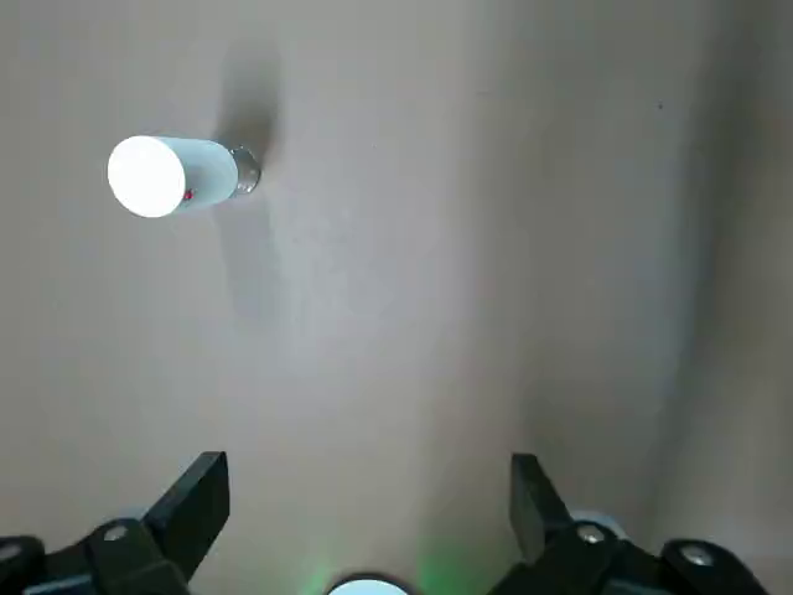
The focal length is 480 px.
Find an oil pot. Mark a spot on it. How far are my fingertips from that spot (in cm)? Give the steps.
Where the fingertips would meet: at (373, 460), depth ≈ 15.6 cm
Oil pot: at (174, 176), depth ≈ 35.7 cm
Forward = object depth - fingertip depth = 35.7 - 15.6 = 20.1 cm
Right of the fingertips ≈ -16.0 cm
Down from the fingertips ≈ -14.6 cm
Straight-line distance = sqrt(forward^2 + right^2 + down^2) = sqrt(20.1^2 + (-16.0)^2 + (-14.6)^2) = 29.5 cm
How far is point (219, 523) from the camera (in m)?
0.14
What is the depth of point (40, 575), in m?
0.09
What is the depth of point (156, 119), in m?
0.51
